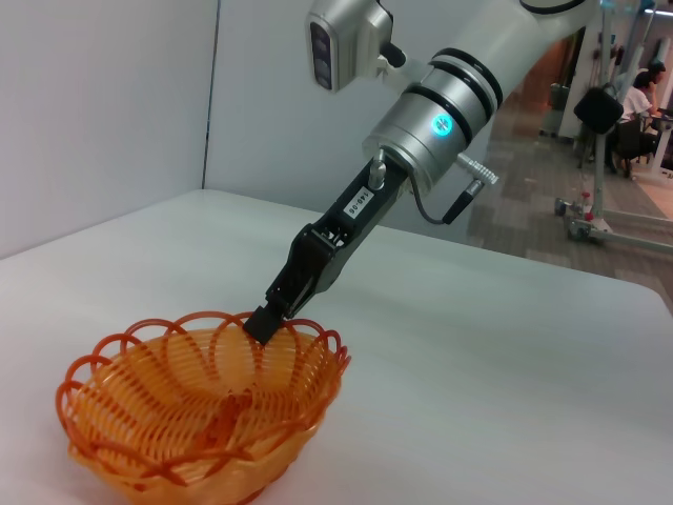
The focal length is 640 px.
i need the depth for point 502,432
Around 0.398 m.
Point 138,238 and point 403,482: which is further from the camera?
The farther one is point 138,238.
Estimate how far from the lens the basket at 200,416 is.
Roughly 0.353 m from the viewpoint.
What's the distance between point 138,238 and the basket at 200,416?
That's roughly 0.325 m.
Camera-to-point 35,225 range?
Approximately 0.567 m.
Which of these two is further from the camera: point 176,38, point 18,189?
Point 176,38 is further.
